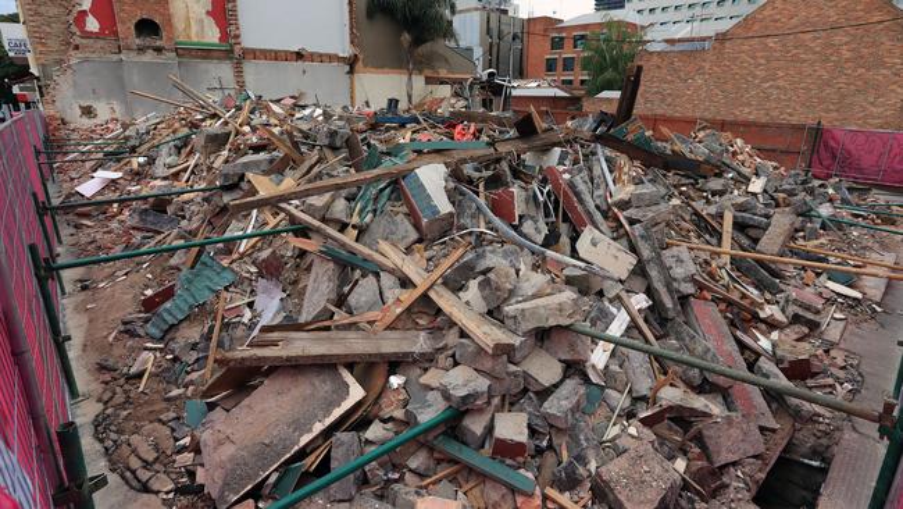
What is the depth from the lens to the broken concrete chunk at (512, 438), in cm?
334.6
